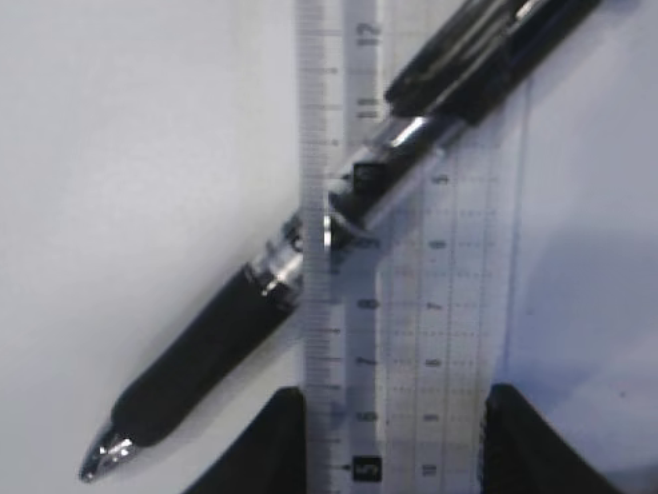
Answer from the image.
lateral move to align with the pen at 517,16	0.02 m to the right
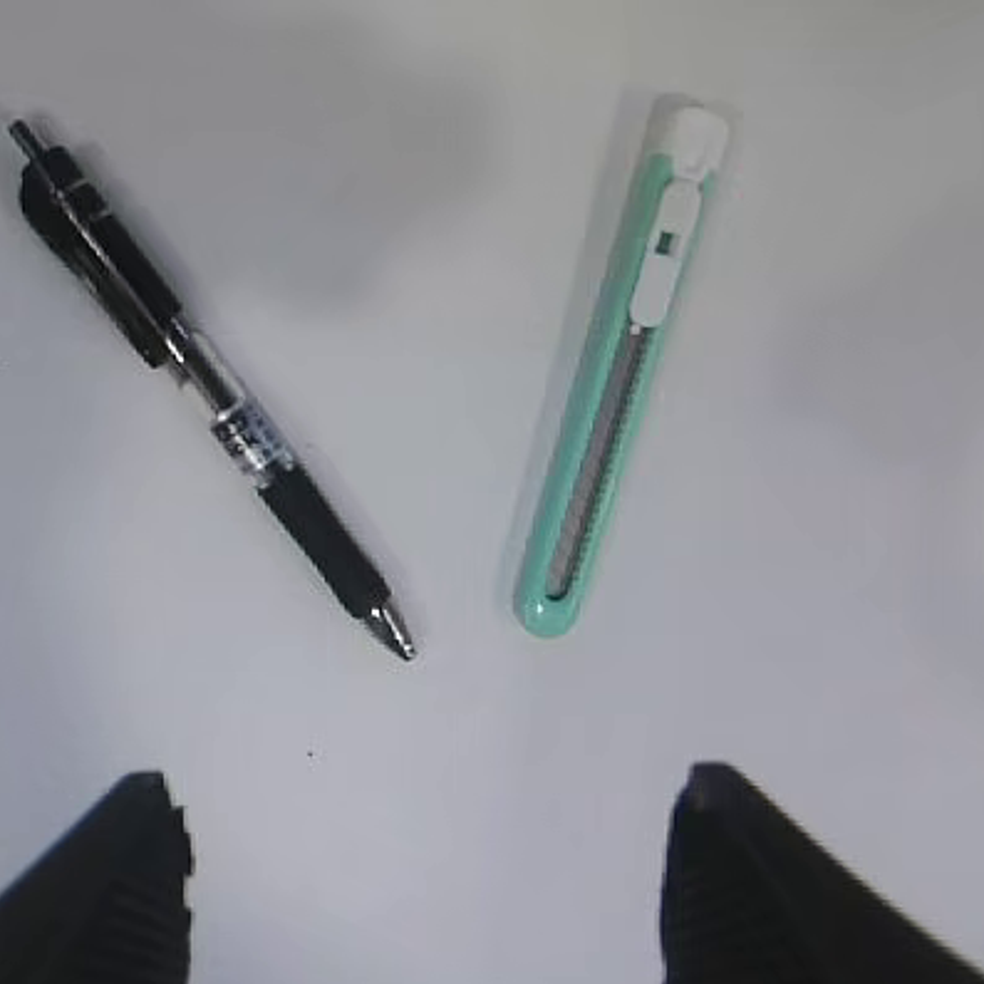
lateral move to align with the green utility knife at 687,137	0.07 m to the right
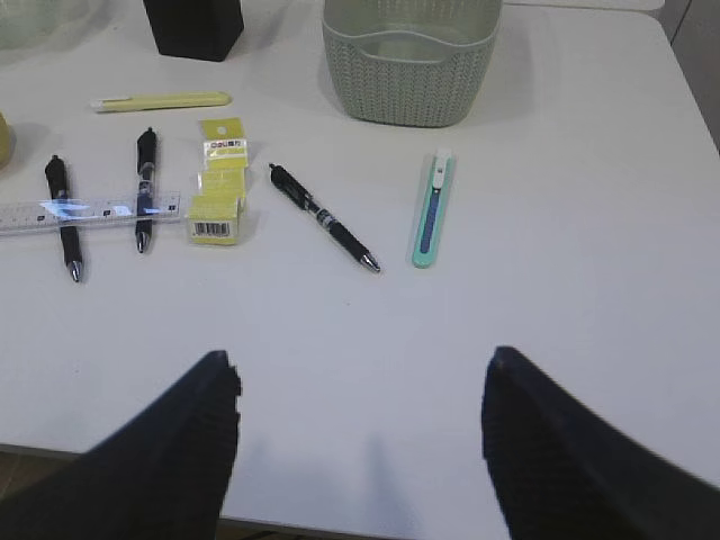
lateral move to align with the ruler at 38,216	0.24 m to the left
